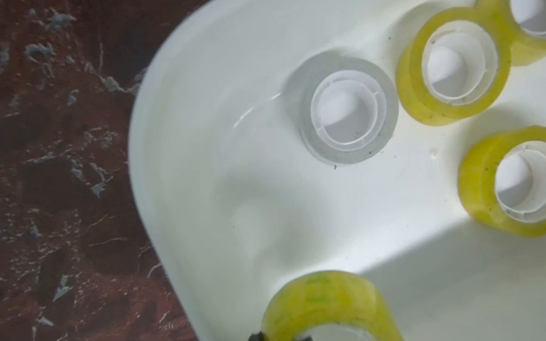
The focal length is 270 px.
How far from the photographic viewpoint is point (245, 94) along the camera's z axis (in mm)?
148

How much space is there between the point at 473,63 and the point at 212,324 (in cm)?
16.0

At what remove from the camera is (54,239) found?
0.160 metres

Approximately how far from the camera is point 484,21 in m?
0.129

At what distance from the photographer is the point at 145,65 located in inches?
6.21

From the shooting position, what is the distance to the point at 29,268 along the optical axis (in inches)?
6.35

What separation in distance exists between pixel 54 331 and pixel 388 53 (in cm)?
24.1

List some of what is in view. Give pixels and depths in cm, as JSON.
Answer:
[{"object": "yellow tape roll", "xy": [336, 310], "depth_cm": 7.9}, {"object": "white box", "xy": [234, 216], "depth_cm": 14.6}]

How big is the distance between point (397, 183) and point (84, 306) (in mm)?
191

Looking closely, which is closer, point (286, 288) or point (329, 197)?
point (286, 288)

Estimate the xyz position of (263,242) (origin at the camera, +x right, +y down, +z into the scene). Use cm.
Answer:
(-0.5, 3.7, 14.7)

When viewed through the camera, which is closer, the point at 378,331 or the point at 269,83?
the point at 378,331

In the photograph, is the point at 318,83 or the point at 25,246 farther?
the point at 25,246

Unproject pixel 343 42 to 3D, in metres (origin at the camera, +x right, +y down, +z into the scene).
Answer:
(0.037, -0.063, 0.149)

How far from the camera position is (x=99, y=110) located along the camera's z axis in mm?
159

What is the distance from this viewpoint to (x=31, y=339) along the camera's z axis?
16.1cm

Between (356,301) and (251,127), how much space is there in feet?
0.320

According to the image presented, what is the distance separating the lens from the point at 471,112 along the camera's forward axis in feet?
0.423
